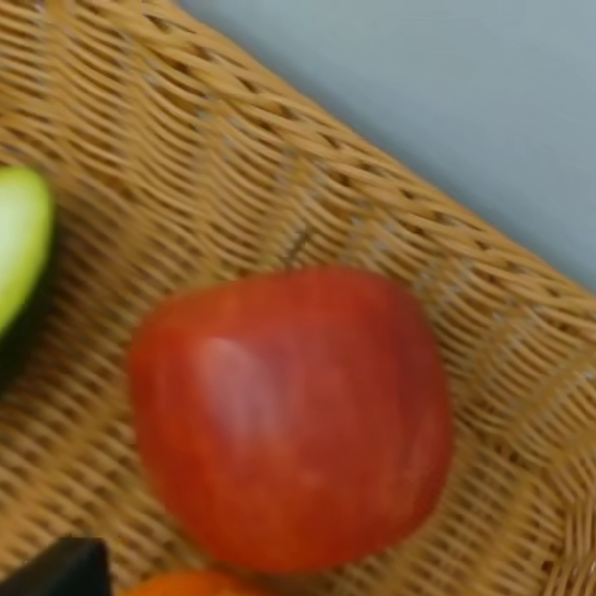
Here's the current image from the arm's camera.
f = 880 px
Find the true width of the apple. (in millimeters) -> approximately 74 mm
